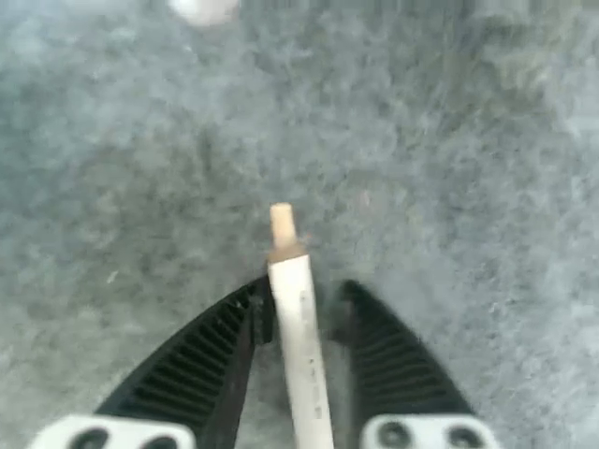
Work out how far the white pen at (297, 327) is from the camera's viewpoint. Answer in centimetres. 11.4
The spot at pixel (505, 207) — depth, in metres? 0.122
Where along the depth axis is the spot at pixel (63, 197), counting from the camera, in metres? 0.109
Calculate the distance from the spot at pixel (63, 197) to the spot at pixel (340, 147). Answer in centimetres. 7.3
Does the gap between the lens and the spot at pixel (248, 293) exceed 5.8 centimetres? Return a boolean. True
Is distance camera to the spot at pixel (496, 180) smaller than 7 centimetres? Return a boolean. False
